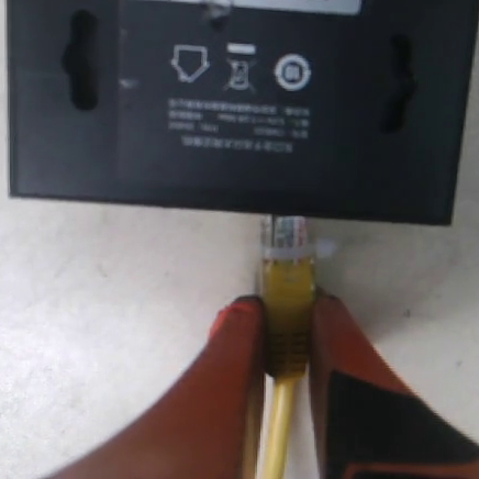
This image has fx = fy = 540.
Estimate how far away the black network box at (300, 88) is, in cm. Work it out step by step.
Physical size ≈ 8.1 cm
Opposite edges: (8, 88), (468, 88)
Apparent size = 468 - 8 = 460 px
Depth = focal length · physical size / apparent size = 540 · 8.1 / 460 = 9.5 cm
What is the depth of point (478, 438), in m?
0.140
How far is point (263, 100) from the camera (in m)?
0.096
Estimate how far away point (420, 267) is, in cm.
13.1
